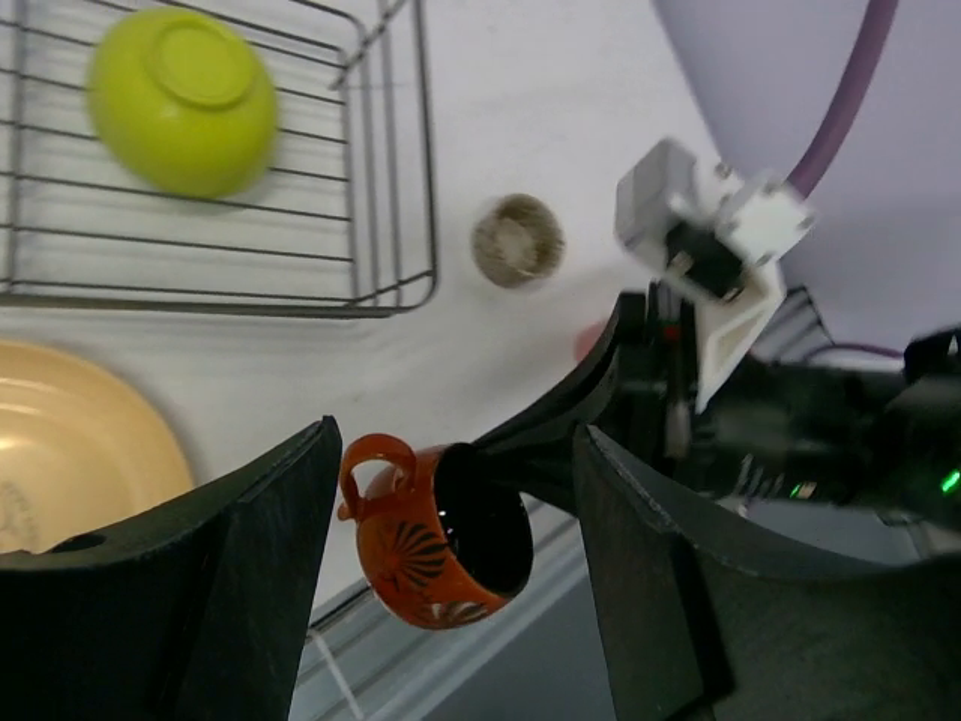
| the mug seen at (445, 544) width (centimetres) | 7.8 |
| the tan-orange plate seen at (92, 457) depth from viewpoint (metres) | 0.327 |
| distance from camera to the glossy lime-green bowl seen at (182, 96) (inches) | 12.3 |
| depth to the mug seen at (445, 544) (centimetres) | 24.0 |
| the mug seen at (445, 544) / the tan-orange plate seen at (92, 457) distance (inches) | 8.8 |
